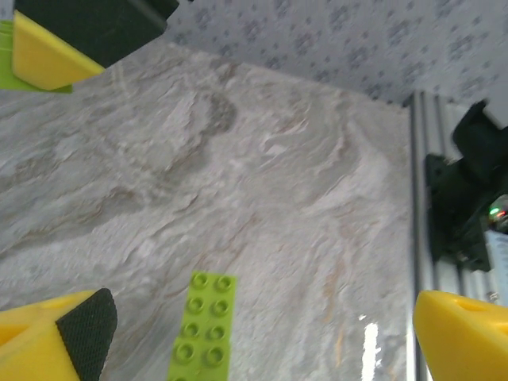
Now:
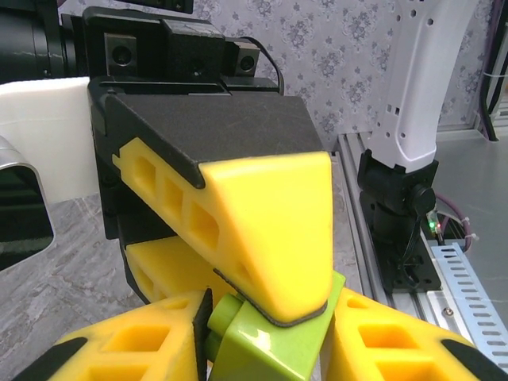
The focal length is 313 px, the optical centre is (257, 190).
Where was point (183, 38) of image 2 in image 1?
moved
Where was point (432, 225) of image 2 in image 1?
[493, 211]
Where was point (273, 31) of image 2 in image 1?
out of view
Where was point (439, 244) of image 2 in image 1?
[495, 231]
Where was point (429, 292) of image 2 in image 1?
[477, 272]
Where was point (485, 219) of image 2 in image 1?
out of view
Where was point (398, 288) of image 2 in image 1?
[445, 257]
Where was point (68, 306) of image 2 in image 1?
[98, 159]
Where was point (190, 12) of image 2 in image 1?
out of view
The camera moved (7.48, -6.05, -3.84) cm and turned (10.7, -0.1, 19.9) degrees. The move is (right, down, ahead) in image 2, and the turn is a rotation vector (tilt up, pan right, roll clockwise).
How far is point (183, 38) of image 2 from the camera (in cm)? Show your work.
Same point in image 1: it moved, so can't triangulate
Depth ≈ 9.8 cm
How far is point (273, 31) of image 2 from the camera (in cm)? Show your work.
Same point in image 1: out of view, so can't triangulate
Depth ≈ 60.1 cm
